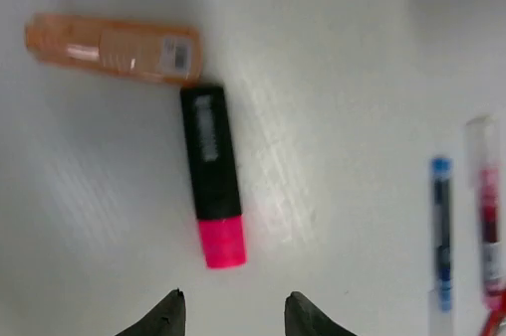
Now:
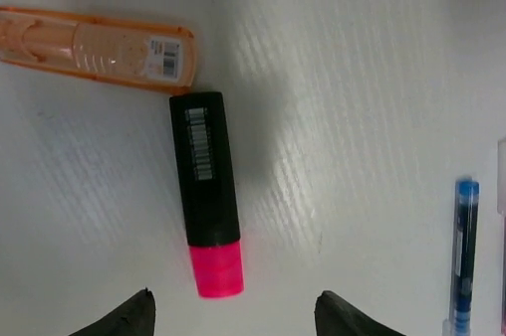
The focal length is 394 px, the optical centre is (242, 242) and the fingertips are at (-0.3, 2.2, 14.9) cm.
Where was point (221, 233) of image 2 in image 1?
[225, 208]
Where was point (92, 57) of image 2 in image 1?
[115, 55]
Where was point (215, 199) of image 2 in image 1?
[219, 177]
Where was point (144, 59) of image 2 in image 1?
[159, 55]
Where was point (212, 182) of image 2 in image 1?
[217, 162]
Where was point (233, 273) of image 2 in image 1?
[236, 246]
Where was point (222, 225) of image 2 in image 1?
[226, 200]
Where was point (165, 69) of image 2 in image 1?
[177, 63]
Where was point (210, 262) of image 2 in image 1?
[216, 235]
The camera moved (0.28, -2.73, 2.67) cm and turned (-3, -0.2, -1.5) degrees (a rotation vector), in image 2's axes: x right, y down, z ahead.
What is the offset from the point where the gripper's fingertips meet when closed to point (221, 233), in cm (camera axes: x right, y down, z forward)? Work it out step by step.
Match in image 1: (225, 208)
Lens distortion: small
With the camera's turn undone = (225, 208) rotated by (3, 0.2, 1.5) degrees = (227, 187)
Disparity in y = 187 - 233 = -46 px
Pixels from centre = 187 - 242 = -55 px
Depth = (focal length * move down - pixels from centre * move ahead) / disparity = (394 * (-2.73) - (-55) * 2.67) / (-46) = (-1075.62 - (-146.85)) / (-46) = -928.77 / (-46) = 20.2 cm
Right of the camera = (x - centre x) * depth / focal length = (221 - 242) * 20.2 / 394 = -1.1 cm
Down from the camera = (y - centre y) * depth / focal length = (233 - 242) * 20.2 / 394 = -0.5 cm
From the fingertips = (right, down, depth) - fingertips = (-1.1, -0.5, 20.2) - (-0.3, 2.2, 14.9) = (-0.8, -2.7, 5.3) cm
Between the fingers? no
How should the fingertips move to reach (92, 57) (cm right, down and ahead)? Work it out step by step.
Match in image 1: (115, 55)
Lens distortion: small
With the camera's turn undone = (115, 55) rotated by (3, 0.2, 1.5) degrees = (118, 26)
Disparity in y = 26 - 57 = -31 px
Pixels from centre = 26 - 242 = -216 px
Depth = (focal length * move down - pixels from centre * move ahead) / disparity = (394 * (-2.73) - (-216) * 2.67) / (-31) = (-1075.62 - (-576.72)) / (-31) = -498.9 / (-31) = 16.1 cm
Right of the camera ~ -6.3 cm
Down from the camera ~ -7.7 cm
From the fingertips = (right, down, depth) - fingertips = (-6.3, -7.7, 16.1) - (-0.3, 2.2, 14.9) = (-6.0, -9.9, 1.2) cm
Between the fingers? no
